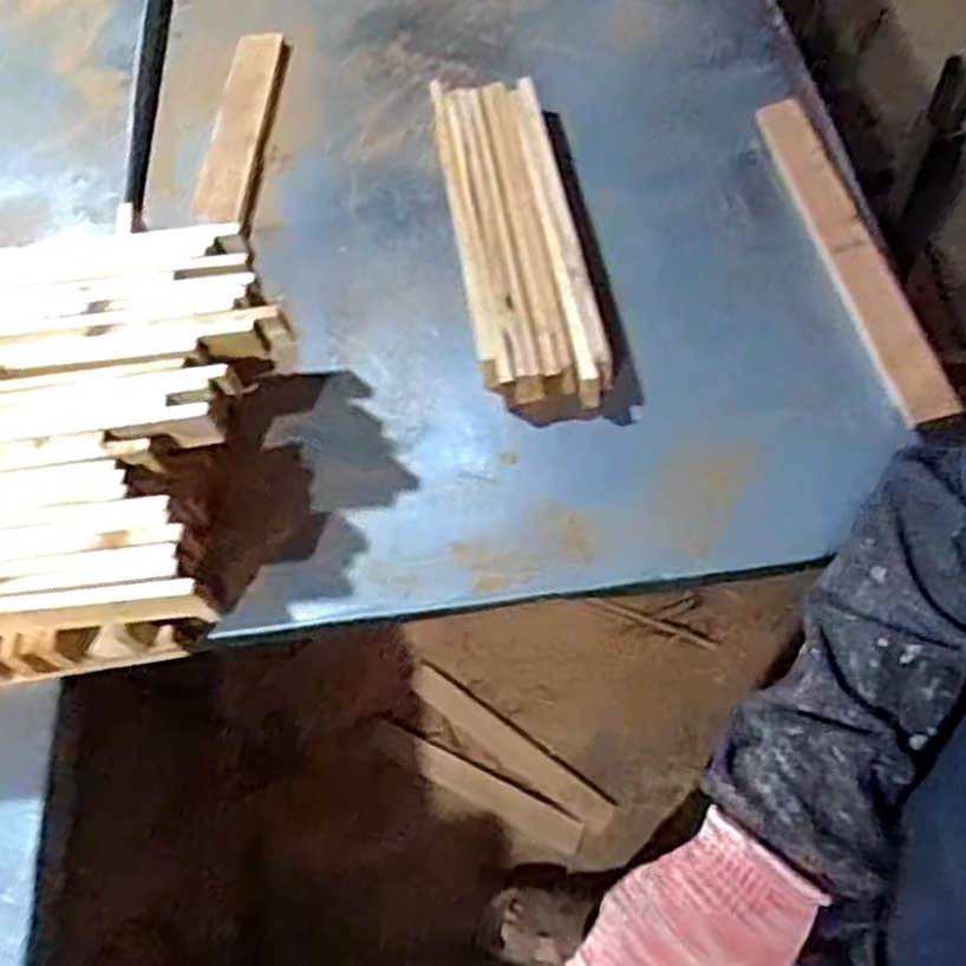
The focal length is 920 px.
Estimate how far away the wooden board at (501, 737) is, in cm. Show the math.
Edge pixels: (413, 676), (609, 823)
Physical span: about 39.0 cm
Span in pixels = sqrt((609 - 413)^2 + (823 - 676)^2) = 245 px
Distance = focal length * physical span / span in pixels = 920 * 39.0 / 245 = 146.4 cm
